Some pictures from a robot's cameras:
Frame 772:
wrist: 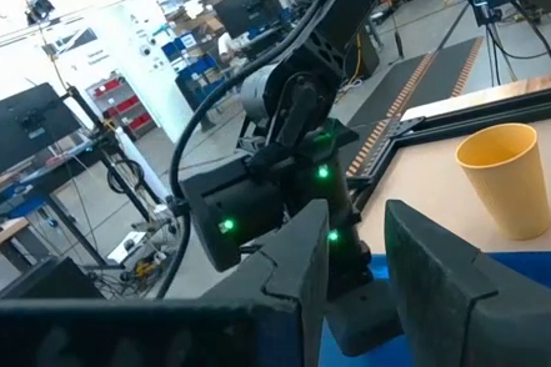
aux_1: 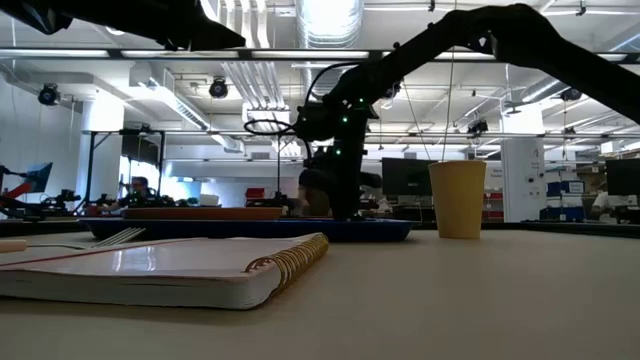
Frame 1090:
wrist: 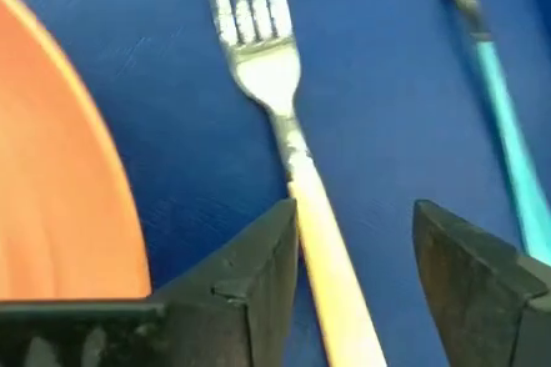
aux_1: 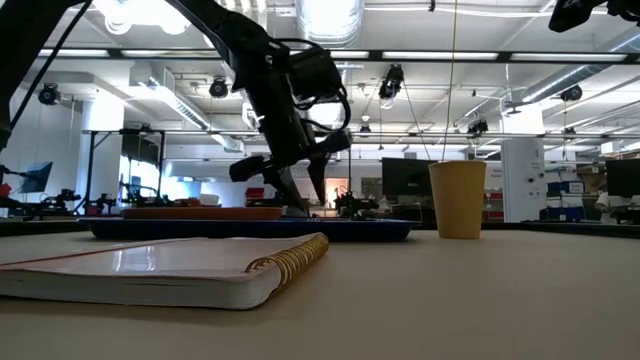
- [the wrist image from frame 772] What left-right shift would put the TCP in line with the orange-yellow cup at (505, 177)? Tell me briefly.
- I'd say 172 millimeters to the right.
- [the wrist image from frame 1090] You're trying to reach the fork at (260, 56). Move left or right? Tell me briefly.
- Left, judging by the image.
